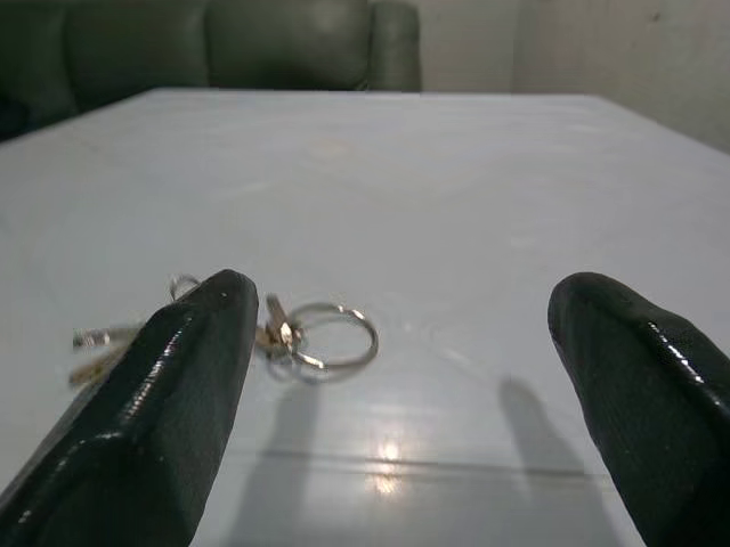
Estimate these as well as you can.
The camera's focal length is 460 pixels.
- Please determine how far apart the spot at pixel [645, 488] and the spot at pixel [407, 479] are. [cm]
= 9.1
- So how far is the spot at pixel [326, 284] from the spot at pixel [434, 433]? [cm]
= 10.9
- Quick check: how far is the spot at pixel [672, 81] from the spot at pixel [640, 450]? [cm]
= 92.9
- Who's closer to the camera, the spot at pixel [326, 284] or the spot at pixel [645, 488]?
= spot at pixel [645, 488]
